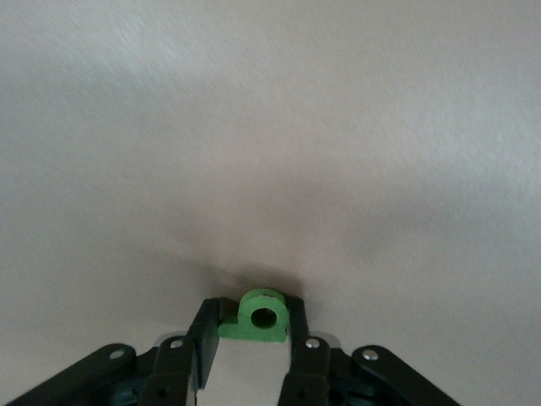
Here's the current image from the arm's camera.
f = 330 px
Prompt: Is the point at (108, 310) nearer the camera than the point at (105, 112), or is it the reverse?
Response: point at (105, 112)

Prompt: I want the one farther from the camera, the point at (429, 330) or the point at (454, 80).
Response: point at (429, 330)

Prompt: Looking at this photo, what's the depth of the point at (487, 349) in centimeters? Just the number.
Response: 15.5

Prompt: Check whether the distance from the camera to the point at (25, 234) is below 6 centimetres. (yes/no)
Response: No.

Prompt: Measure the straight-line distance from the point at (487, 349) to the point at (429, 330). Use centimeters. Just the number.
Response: 2.9

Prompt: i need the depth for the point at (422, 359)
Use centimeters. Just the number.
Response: 15.8

